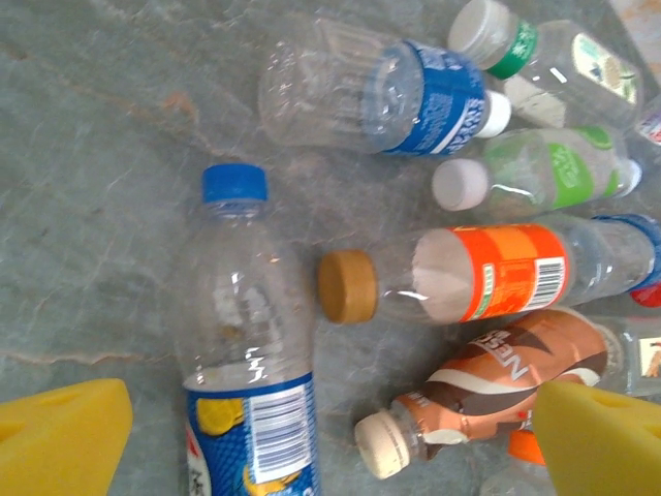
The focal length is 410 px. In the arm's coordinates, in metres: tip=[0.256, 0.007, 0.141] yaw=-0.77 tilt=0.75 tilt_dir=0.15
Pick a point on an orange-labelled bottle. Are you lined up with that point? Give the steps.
Orange-labelled bottle: at (485, 274)
Where the gripper would land, going straight down: (236, 357)
Offset right in the picture ≈ 0.134 m
Offset up in the picture ≈ 0.035 m
Picture right, in the arm's axes = (cos(yaw), sin(yaw)) = (cos(-0.77), sin(-0.77)) = (0.718, -0.696)
Picture up, in the arm's axes = (-sin(yaw), cos(yaw)) = (0.696, 0.718)
Move = offset right × picture right + offset up × picture up = 0.134 × (0.718, -0.696) + 0.035 × (0.696, 0.718) = (0.121, -0.068) m
Goal = tip + move = (0.256, 0.007) + (0.121, -0.068) = (0.377, -0.061) m
Distance to move = √(0.121² + (-0.068)²) = 0.139 m
Lined up (within 0.02 m)? 0.139 ≥ 0.02, so no
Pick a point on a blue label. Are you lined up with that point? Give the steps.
Blue label: at (232, 441)
Where the gripper would land, going straight down: (236, 357)
Offset right in the picture ≈ -0.003 m
Offset up in the picture ≈ -0.032 m
Picture right, in the arm's axes = (cos(yaw), sin(yaw)) = (cos(-0.77), sin(-0.77)) = (0.718, -0.696)
Picture up, in the arm's axes = (-sin(yaw), cos(yaw)) = (0.696, 0.718)
Move = offset right × picture right + offset up × picture up = -0.003 × (0.718, -0.696) + (-0.032) × (0.696, 0.718) = (-0.024, -0.021) m
Goal = tip + move = (0.256, 0.007) + (-0.024, -0.021) = (0.232, -0.014) m
Distance to move = √((-0.024)² + (-0.021)²) = 0.032 m
Lined up (within 0.02 m)? 0.032 ≥ 0.02, so no
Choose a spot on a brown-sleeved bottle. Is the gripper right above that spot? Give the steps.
Brown-sleeved bottle: at (485, 398)
Where the gripper would land, going straight down: (236, 357)
Offset right in the picture ≈ 0.143 m
Offset up in the picture ≈ -0.034 m
Picture right, in the arm's axes = (cos(yaw), sin(yaw)) = (cos(-0.77), sin(-0.77)) = (0.718, -0.696)
Picture up, in the arm's axes = (-sin(yaw), cos(yaw)) = (0.696, 0.718)
Move = offset right × picture right + offset up × picture up = 0.143 × (0.718, -0.696) + (-0.034) × (0.696, 0.718) = (0.079, -0.124) m
Goal = tip + move = (0.256, 0.007) + (0.079, -0.124) = (0.335, -0.117) m
Distance to move = √(0.079² + (-0.124)²) = 0.147 m
Lined up (within 0.02 m)? 0.147 ≥ 0.02, so no
